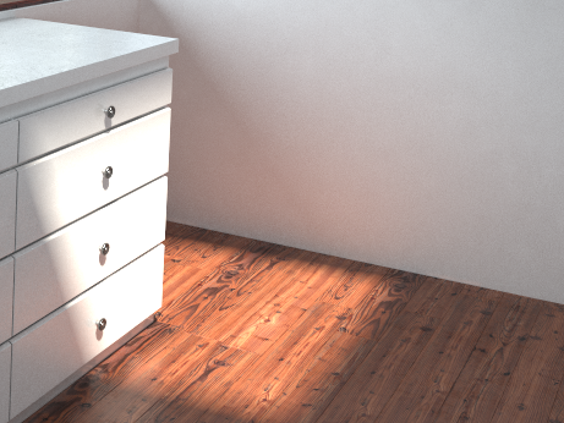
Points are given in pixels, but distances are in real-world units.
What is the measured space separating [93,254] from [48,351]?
27 cm

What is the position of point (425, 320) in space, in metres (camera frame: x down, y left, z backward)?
(0.33, -0.45, -3.56)

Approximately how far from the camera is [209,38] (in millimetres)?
3987

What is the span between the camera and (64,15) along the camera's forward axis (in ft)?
11.8

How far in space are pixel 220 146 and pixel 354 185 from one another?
54 centimetres

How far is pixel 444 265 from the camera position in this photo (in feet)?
12.7

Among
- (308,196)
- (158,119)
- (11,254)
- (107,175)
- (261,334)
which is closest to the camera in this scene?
(11,254)

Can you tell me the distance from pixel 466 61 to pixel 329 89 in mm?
515

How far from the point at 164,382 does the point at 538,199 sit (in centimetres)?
141

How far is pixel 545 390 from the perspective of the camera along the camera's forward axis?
3179mm

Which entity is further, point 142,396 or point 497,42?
point 497,42

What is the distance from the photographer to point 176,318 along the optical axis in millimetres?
3458

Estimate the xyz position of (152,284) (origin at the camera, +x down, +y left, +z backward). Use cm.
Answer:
(21, 39, -330)

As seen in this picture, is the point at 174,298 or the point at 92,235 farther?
the point at 174,298

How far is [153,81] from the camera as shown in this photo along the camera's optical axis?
10.0 ft

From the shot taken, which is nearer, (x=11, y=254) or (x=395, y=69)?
(x=11, y=254)

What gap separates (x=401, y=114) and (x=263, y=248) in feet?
2.40

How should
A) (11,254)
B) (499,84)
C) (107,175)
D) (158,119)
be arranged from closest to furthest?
(11,254) → (107,175) → (158,119) → (499,84)

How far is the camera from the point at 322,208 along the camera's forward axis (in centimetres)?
400

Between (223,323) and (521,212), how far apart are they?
108 centimetres

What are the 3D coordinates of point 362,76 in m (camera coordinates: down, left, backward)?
(-0.47, -0.29, -3.80)

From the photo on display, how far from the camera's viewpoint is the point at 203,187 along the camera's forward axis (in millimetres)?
4172

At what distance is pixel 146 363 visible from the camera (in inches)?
125
